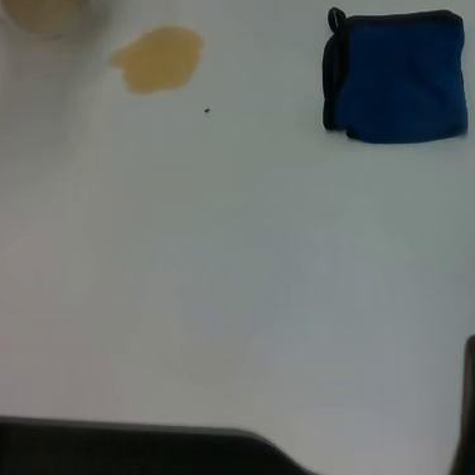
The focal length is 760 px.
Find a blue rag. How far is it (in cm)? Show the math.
Position in the image: (392, 66)
Edge pixels: (323, 75), (461, 75)
Size in the image = 461 - 323 = 138 px
Physical size ≈ 10.8 cm
Distance from the camera = focal length × physical size / size in the image = 760 × 10.8 / 138 = 59.5 cm
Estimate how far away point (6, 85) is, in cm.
63.7
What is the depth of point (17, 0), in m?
0.60
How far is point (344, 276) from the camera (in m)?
0.53
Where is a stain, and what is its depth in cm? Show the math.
Position in the image: (159, 62)
Edge pixels: (126, 83), (199, 37)
Size in the image = √((199 - 126)² + (83 - 37)²) = 86 px
Physical size ≈ 7.3 cm
Distance from the camera = focal length × physical size / size in the image = 760 × 7.3 / 86 = 64.5 cm
